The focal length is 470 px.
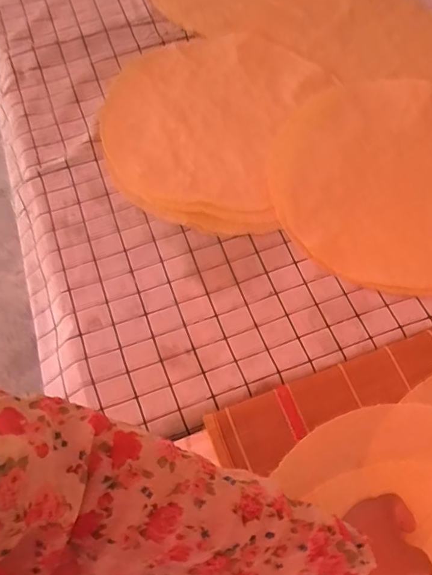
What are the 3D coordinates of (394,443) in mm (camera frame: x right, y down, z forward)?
(190, 167, 477)

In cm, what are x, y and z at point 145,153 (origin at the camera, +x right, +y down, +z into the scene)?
(-10.3, -19.8, 73.2)

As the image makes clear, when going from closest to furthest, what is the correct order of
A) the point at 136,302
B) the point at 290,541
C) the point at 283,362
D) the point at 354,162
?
1. the point at 290,541
2. the point at 283,362
3. the point at 136,302
4. the point at 354,162

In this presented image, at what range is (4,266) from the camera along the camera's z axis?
164.0 centimetres

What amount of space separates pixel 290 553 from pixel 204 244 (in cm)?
42.8

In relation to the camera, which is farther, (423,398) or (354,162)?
(354,162)

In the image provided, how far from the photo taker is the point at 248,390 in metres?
0.549

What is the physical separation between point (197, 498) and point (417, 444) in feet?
0.948

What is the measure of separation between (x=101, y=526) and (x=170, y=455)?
0.195ft

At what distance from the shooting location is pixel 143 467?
298 mm

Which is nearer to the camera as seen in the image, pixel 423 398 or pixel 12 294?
pixel 423 398

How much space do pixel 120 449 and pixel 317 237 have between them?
0.435 meters

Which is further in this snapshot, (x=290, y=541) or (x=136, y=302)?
(x=136, y=302)

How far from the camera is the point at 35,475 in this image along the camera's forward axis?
0.827 ft

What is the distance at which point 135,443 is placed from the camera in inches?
11.96

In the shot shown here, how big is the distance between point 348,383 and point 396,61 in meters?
0.567

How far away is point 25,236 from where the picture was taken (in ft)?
2.376

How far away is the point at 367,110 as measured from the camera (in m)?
0.729

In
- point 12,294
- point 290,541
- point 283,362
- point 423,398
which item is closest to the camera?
point 290,541

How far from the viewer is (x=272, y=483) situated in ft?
1.164

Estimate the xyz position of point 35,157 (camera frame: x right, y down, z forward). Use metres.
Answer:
(-0.275, -0.196, 0.765)

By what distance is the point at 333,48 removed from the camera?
0.805 meters

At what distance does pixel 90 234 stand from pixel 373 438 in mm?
465
